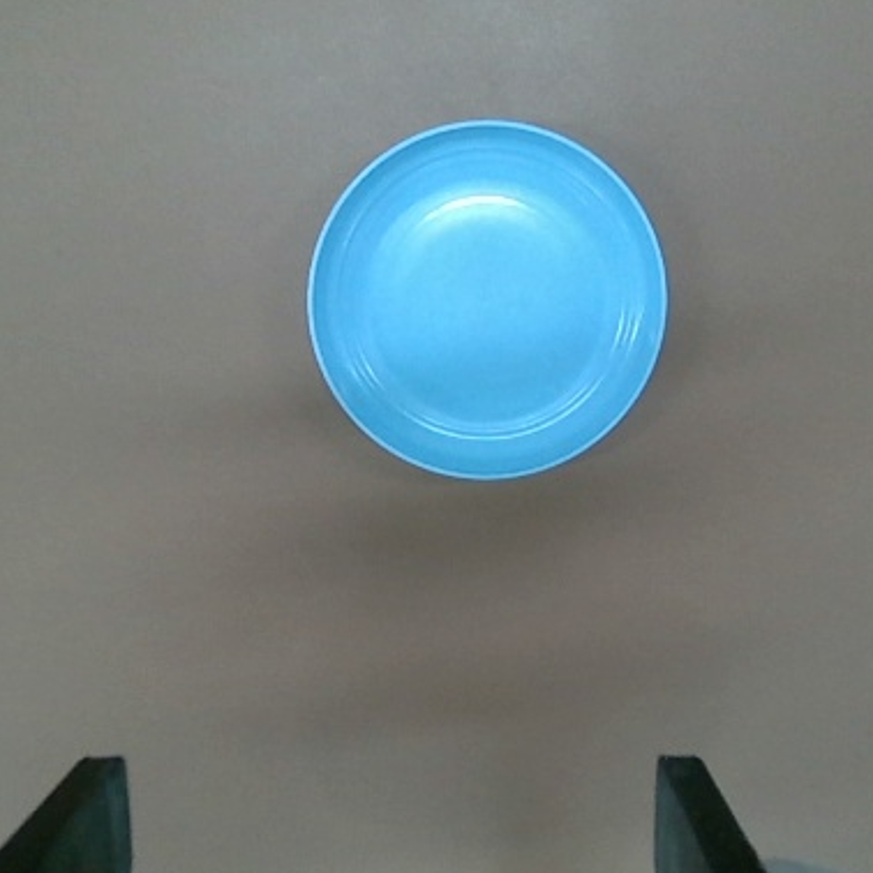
Right or left: which way to slide the gripper toward the blue plate @ column 486, row 275? -> right
What advance is still needed to bring the fingertips level with the blue plate @ column 486, row 275? -> 14.0 in
